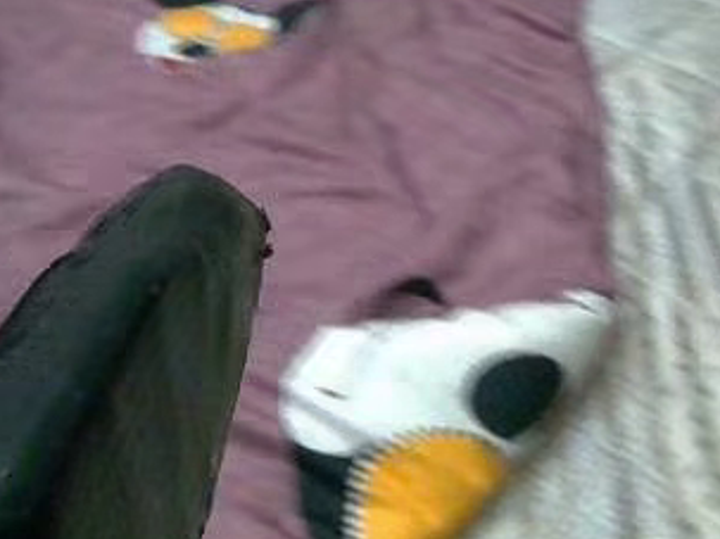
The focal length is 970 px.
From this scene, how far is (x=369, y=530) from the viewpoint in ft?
1.294

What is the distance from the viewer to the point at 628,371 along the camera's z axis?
47.4 centimetres

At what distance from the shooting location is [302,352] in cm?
43.1

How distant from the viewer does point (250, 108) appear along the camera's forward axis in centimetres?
60.9

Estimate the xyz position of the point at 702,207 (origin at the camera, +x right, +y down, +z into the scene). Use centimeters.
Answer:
(20.2, -3.6, 55.0)

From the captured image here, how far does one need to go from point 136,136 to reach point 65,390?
551 mm

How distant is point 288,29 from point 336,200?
194 millimetres

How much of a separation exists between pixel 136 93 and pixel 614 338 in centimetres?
33.9

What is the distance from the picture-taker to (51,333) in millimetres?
70

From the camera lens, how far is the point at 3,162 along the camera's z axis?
0.592m

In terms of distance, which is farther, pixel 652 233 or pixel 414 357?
pixel 652 233

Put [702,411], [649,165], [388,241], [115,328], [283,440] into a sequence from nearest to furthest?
[115,328]
[283,440]
[702,411]
[388,241]
[649,165]

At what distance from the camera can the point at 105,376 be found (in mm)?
68

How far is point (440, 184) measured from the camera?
0.535 metres

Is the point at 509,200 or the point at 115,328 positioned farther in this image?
the point at 509,200

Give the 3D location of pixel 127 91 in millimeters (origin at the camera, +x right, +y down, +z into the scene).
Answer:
(-145, -114, 635)

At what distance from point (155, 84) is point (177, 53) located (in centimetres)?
3.6

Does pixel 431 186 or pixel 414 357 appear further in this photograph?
pixel 431 186

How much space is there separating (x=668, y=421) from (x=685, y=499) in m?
0.041

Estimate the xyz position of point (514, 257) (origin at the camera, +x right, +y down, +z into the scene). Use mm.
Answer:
(79, -6, 486)

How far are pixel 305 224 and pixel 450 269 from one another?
0.280ft

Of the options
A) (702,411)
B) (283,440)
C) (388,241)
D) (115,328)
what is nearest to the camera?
(115,328)

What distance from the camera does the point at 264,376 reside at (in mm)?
420
